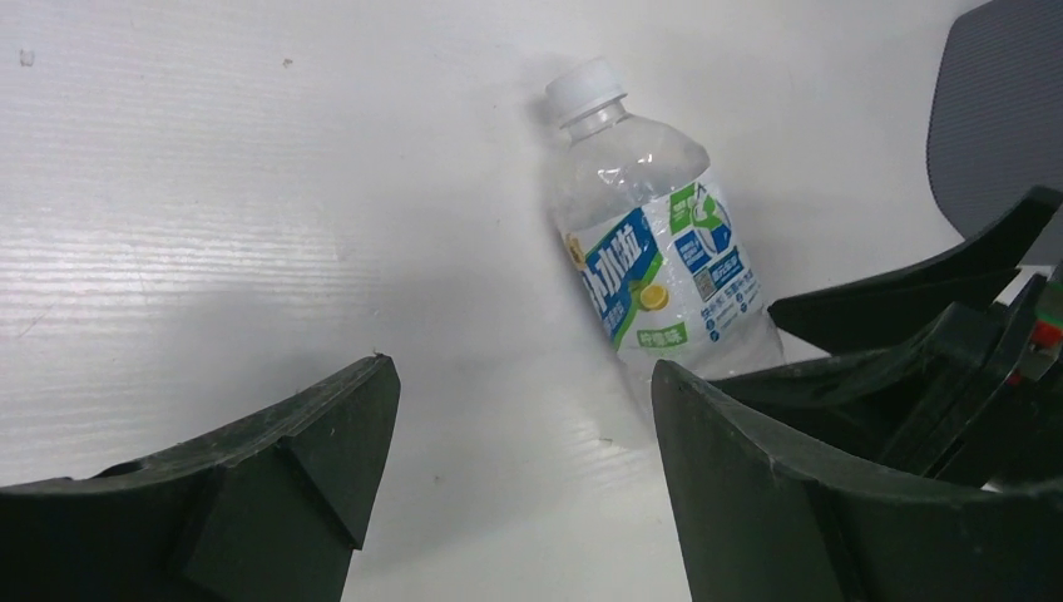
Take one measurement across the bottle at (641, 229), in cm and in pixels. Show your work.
True size ≈ 6.9 cm
Edges: (571, 258), (723, 197)
Size in the image = √((723 - 571)² + (258 - 197)²) = 164 px
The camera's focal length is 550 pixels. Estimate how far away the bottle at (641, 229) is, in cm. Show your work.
Distance from the camera = focal length × true size / size in the image = 550 × 6.9 / 164 = 23.1 cm
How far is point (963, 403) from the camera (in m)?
0.140
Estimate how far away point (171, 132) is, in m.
0.189
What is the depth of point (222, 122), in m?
0.196
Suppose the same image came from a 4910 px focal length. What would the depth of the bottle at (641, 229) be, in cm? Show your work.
Distance from the camera = focal length × true size / size in the image = 4910 × 6.9 / 164 = 206.6 cm
